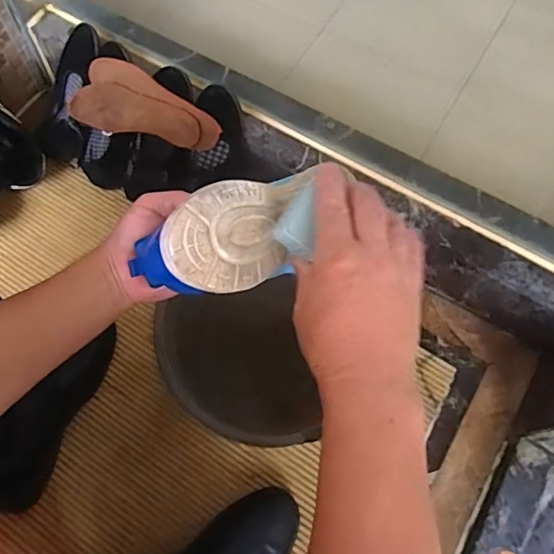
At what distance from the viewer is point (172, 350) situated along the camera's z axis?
708 mm

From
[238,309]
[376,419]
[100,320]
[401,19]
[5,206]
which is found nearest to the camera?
[376,419]

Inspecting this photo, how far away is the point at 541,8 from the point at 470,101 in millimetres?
316

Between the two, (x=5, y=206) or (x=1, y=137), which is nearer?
(x=1, y=137)

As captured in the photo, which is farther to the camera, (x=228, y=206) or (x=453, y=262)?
(x=453, y=262)

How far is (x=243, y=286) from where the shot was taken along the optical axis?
0.416m

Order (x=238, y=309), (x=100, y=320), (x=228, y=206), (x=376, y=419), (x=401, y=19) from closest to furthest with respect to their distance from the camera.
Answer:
(x=376, y=419) < (x=228, y=206) < (x=100, y=320) < (x=238, y=309) < (x=401, y=19)

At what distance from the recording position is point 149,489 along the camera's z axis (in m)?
0.767

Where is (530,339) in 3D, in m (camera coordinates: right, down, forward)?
(0.367, 0.088, 0.862)

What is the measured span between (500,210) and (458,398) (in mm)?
279

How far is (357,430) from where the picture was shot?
0.330 metres

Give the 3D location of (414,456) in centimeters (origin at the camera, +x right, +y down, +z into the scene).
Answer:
(7.3, 9.7, 31.8)

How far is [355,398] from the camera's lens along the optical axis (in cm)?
33.8

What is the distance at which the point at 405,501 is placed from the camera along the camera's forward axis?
304mm

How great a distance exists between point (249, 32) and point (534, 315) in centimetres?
75.4

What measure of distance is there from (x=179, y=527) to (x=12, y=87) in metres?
0.825

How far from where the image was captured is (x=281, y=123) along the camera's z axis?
0.825 metres

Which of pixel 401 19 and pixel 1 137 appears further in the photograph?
pixel 401 19

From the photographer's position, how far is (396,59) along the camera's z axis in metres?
1.087

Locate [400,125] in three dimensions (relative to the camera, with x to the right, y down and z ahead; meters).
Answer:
(0.222, -0.281, 1.014)

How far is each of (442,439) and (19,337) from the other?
0.621m

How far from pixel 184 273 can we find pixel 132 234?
0.339ft

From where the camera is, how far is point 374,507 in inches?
11.99
